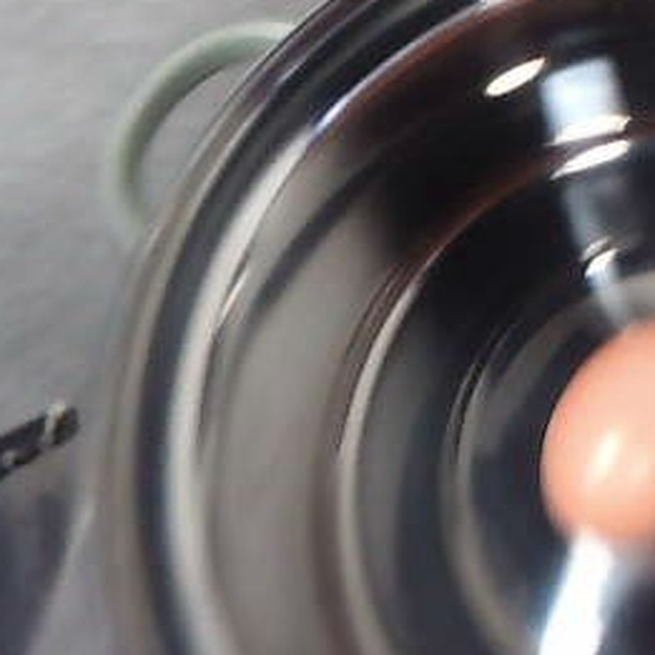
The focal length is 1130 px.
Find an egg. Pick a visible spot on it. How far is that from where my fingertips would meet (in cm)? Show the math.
Where the fingertips would meet: at (485, 438), depth ≈ 13.4 cm
Egg: at (648, 430), depth ≈ 25.5 cm
Ahead = object depth − fingertip depth = 25.5 − 13.4 = 12.1 cm
Right of the fingertips ≈ 3.7 cm
Down from the fingertips ≈ 2.2 cm
Distance = √(ahead² + right² + down²) = √(12.1² + 3.7² + 2.2²) = 12.8 cm
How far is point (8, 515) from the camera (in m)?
0.109
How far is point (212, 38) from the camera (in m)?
0.290
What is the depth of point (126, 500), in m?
0.227
